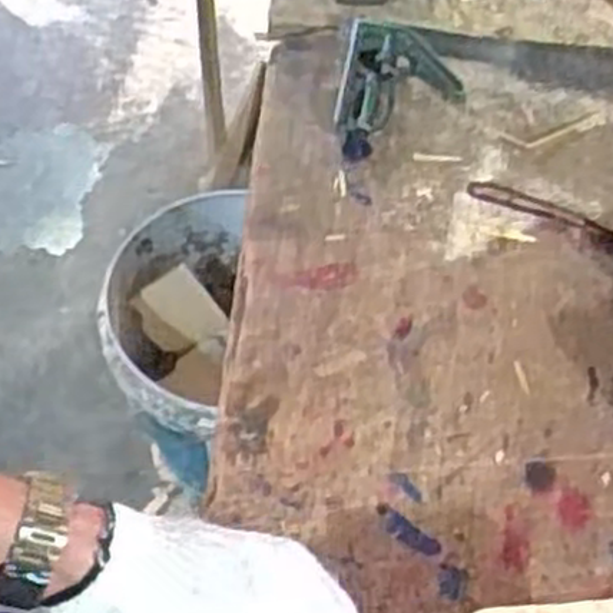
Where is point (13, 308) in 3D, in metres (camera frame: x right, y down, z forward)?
(-0.402, 0.004, 1.491)

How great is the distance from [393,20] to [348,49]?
0.152ft

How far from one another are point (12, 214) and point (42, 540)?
3.944ft

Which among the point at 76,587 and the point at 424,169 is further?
the point at 424,169

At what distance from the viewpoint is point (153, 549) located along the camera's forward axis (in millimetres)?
434

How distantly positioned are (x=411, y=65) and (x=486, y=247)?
0.148 meters

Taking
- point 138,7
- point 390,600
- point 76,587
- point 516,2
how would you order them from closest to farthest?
point 76,587 → point 390,600 → point 516,2 → point 138,7

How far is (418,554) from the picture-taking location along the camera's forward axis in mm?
587

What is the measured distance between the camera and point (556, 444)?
618 millimetres

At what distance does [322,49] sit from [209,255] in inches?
21.63

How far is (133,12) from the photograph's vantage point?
1708 millimetres

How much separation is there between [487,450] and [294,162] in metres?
0.230

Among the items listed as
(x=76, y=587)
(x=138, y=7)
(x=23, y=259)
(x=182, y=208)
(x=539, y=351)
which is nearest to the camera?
(x=76, y=587)

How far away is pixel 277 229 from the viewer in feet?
2.287

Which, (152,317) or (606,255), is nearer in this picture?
(606,255)

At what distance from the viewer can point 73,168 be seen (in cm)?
158.5

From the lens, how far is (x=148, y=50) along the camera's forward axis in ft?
5.537

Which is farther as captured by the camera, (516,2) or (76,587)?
(516,2)

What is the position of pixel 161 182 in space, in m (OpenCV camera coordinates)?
(-0.207, -0.175, 1.553)

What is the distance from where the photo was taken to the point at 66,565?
16.72 inches

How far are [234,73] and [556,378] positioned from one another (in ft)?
3.688

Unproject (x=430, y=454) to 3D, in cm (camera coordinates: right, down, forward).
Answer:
(7.0, 8.4, 61.6)

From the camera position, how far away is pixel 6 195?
157.3 cm
